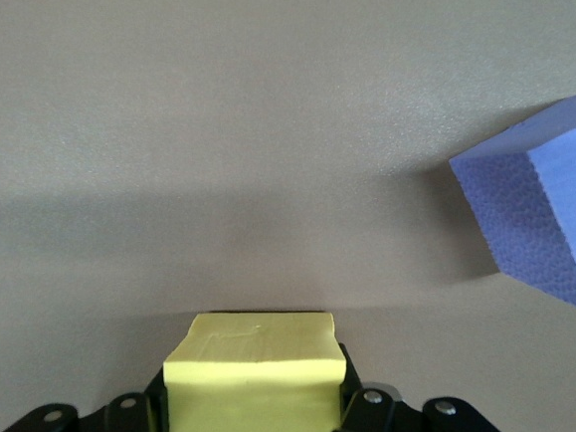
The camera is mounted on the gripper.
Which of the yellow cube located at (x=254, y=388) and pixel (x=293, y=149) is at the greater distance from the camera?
Pixel (x=293, y=149).
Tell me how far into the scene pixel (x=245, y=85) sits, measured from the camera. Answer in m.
0.173m.
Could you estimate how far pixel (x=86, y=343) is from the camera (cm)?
18.6cm.
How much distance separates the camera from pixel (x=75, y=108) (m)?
0.175m.
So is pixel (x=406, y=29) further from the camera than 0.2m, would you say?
Nope.
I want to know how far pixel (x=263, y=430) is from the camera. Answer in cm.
12.3cm.
